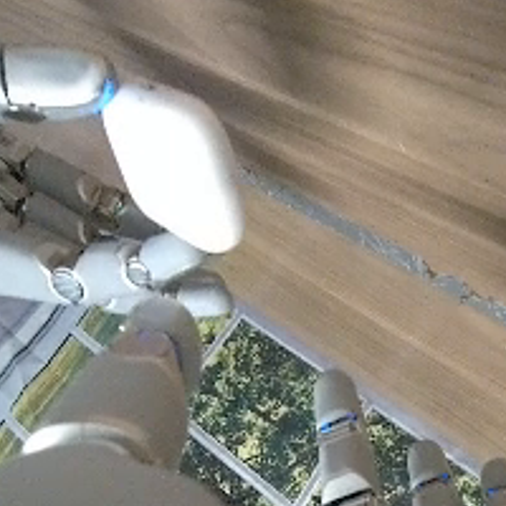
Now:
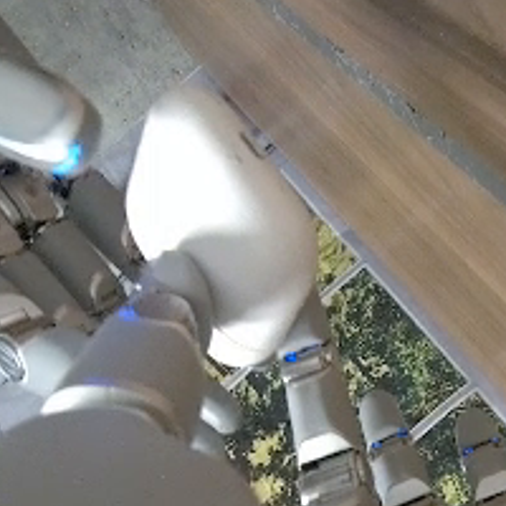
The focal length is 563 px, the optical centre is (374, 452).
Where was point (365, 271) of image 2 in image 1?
[243, 322]
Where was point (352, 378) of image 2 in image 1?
[254, 426]
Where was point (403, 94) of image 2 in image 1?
[236, 159]
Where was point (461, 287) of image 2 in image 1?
[334, 317]
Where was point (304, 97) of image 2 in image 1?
hidden
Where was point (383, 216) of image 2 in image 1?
[247, 268]
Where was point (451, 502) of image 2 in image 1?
out of view
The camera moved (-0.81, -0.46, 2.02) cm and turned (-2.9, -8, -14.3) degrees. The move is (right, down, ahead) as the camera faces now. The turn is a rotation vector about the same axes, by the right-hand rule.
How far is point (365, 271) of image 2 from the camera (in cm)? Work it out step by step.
In image 1: (243, 322)
Lens distortion: small, but non-square pixels can throw off triangulation
Depth ≈ 64.1 cm
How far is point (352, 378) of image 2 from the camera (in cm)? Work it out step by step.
In image 1: (254, 426)
Lens distortion: small, but non-square pixels can throw off triangulation
Depth ≈ 60.5 cm
